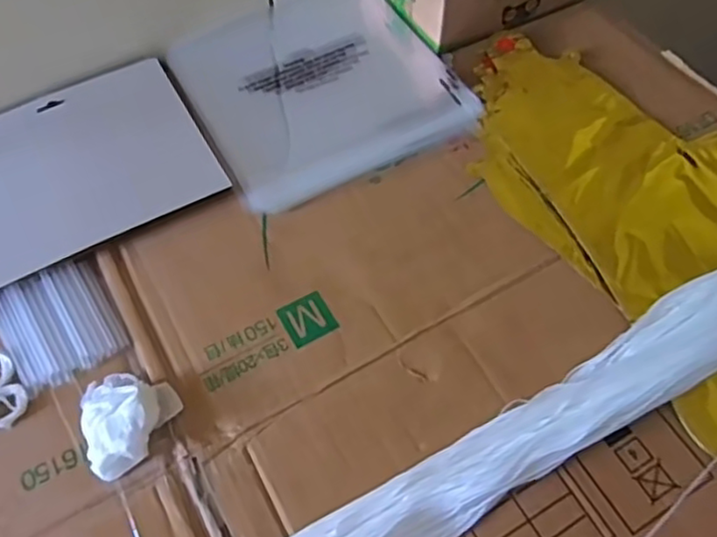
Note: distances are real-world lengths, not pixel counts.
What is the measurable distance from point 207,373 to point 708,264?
14.38 inches

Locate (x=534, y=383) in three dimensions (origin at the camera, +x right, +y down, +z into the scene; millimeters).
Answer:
(113, 73, 451)

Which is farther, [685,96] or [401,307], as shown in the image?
[685,96]

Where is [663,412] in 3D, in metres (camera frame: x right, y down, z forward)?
(0.194, 0.091, 0.450)

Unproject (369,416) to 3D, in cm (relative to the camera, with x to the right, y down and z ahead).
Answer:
(0.6, 9.3, 43.8)

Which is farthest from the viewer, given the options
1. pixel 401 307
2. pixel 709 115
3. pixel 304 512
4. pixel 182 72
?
pixel 182 72

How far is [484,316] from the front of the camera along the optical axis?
1.557 ft

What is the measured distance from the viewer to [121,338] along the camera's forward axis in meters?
0.463

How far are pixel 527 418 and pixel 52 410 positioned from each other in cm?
30.2

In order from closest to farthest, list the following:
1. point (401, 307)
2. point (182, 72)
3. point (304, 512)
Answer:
point (304, 512) < point (401, 307) < point (182, 72)

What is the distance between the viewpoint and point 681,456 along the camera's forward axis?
43.7cm

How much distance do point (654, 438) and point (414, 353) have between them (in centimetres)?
15.8

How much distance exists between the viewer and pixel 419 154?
550 mm

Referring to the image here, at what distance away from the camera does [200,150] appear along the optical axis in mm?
531

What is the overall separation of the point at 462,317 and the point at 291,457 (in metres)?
0.149

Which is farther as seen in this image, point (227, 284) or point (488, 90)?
point (488, 90)

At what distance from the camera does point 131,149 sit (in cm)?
53.6

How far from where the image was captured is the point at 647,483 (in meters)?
0.430

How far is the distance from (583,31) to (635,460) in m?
0.395

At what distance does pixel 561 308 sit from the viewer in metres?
0.480

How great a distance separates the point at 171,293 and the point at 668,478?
1.134 ft

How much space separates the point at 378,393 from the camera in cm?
44.5

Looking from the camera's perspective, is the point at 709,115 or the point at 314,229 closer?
the point at 314,229
